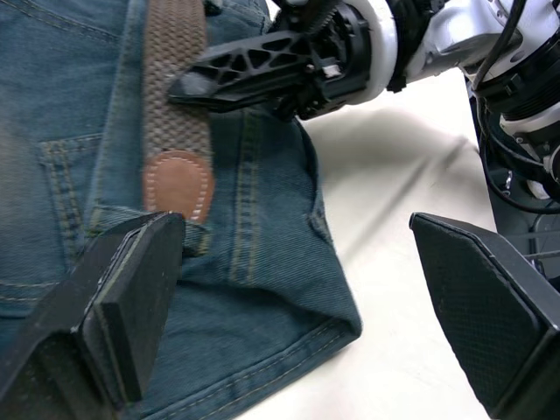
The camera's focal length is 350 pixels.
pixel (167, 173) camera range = 16.6 centimeters.
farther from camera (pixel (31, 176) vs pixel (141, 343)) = Pixel (31, 176).
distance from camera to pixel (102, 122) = 20.6 centimeters.
